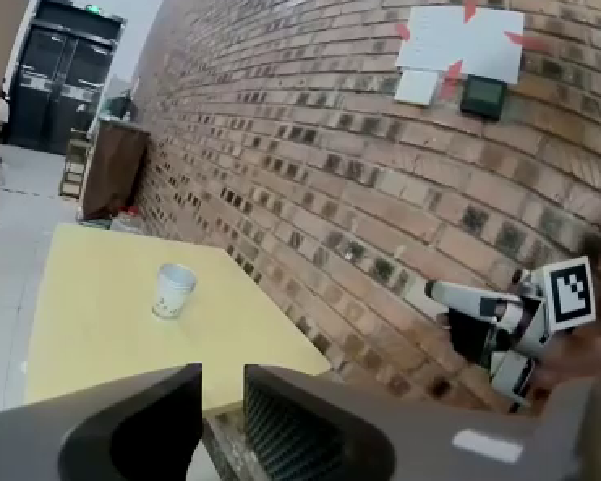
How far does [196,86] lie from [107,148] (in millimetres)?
864

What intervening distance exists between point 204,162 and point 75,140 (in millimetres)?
2495

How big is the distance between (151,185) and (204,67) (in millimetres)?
969

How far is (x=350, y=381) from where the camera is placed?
0.560 metres

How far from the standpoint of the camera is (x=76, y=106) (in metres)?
3.047

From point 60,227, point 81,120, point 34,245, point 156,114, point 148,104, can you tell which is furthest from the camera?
point 81,120

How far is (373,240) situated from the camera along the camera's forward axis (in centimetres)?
59.4

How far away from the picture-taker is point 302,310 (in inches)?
26.85

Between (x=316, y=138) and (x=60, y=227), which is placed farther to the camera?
(x=316, y=138)

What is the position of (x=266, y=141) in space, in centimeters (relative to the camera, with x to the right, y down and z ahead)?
(-11.1, -36.4, 86.8)

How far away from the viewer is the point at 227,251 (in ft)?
3.033

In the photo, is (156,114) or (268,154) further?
(156,114)

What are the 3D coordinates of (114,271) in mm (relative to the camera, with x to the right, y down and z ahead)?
(-420, 71, 448)

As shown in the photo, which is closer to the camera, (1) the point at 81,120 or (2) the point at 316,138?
(2) the point at 316,138

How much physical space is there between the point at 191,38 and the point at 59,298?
2.330 metres

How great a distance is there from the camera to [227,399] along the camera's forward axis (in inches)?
13.35

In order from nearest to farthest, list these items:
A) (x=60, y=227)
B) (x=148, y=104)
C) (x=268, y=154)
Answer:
(x=60, y=227)
(x=268, y=154)
(x=148, y=104)

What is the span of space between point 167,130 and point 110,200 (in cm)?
76.5

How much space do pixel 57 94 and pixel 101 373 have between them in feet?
18.416

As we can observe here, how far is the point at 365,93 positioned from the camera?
64.3 centimetres

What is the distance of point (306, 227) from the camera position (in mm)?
715

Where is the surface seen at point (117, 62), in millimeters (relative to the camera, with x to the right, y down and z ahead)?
(-3237, -3626, 3253)

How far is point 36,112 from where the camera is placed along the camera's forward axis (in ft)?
8.177
